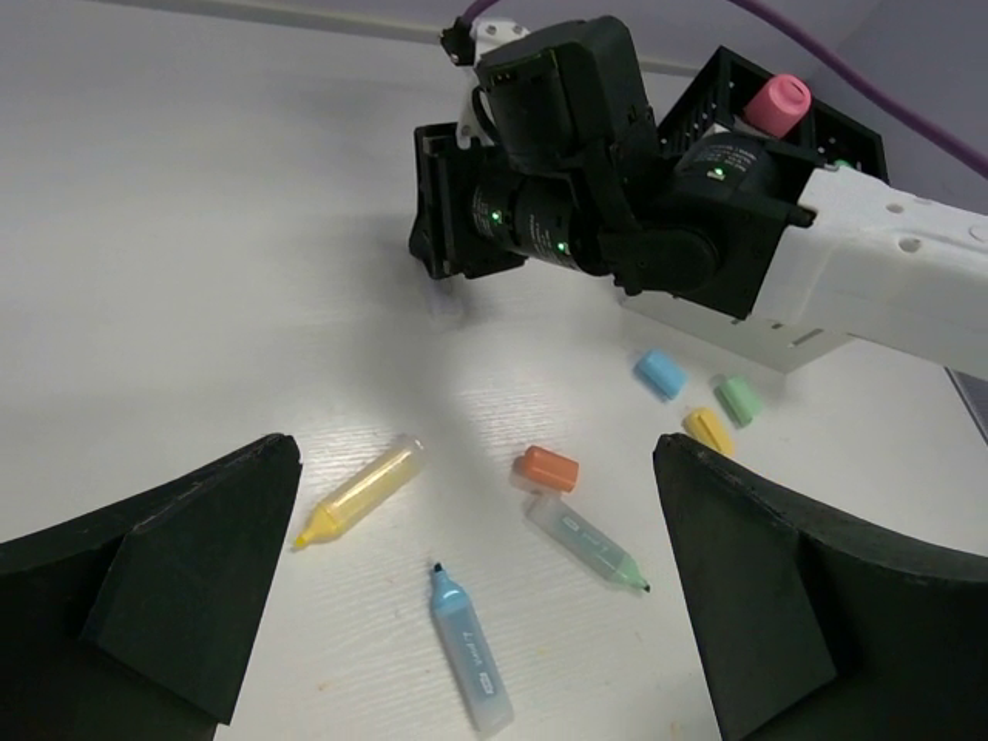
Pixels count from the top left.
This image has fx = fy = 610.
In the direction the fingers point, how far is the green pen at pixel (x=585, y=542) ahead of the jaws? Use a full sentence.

Along the tool axis, the green pen at pixel (x=585, y=542) sits beyond the tool tip by 9.6 centimeters.

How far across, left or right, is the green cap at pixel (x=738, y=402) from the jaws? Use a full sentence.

Compared with the fingertips, the green cap at pixel (x=738, y=402) sits off to the side by 21.7 centimeters to the right.

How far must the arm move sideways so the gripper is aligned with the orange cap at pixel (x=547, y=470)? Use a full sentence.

Laterally, the orange cap at pixel (x=547, y=470) lies away from the gripper tips by 4.1 centimeters to the right.

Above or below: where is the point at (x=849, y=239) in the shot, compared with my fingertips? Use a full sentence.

The point at (x=849, y=239) appears above the fingertips in the shot.

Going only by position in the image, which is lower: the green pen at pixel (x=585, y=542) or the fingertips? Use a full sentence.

In the image, the green pen at pixel (x=585, y=542) appears lower than the fingertips.

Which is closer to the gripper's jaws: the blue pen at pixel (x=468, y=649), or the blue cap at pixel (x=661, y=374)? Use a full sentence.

Measured against the blue pen at pixel (x=468, y=649) and the blue cap at pixel (x=661, y=374), the gripper tips sit closer to the blue pen.

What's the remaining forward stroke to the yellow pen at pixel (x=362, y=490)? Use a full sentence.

The gripper's remaining advance to be level with the yellow pen at pixel (x=362, y=490) is 10.4 centimeters.

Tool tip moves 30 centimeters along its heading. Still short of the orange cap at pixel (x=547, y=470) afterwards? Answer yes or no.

no

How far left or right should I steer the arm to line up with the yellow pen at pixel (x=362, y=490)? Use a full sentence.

The left-right offset of the yellow pen at pixel (x=362, y=490) with respect to the end effector is 8.0 centimeters to the left.

